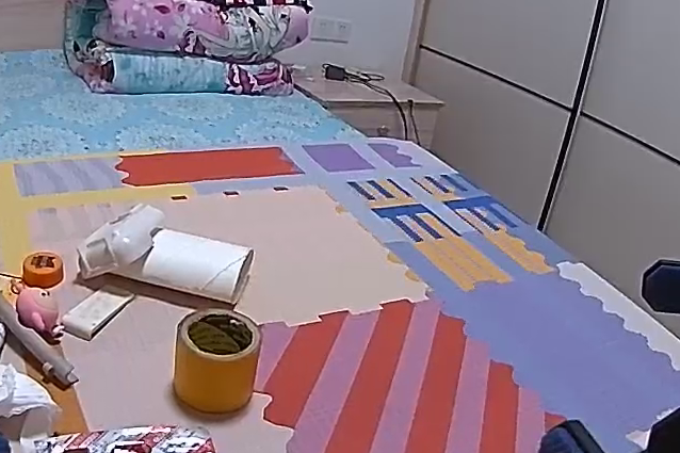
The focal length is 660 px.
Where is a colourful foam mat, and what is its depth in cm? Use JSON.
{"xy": [368, 395], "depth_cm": 39.2}
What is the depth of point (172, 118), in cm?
156.1
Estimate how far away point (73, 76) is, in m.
1.843
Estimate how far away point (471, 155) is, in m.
2.397
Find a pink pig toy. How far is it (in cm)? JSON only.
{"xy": [37, 312], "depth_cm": 37.5}
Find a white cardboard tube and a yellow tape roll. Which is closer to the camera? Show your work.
White cardboard tube: at (197, 262), depth ≈ 44.3 cm
Yellow tape roll: at (215, 360), depth ≈ 34.4 cm
Depths: 34.4 < 44.3
Closer to the camera: yellow tape roll
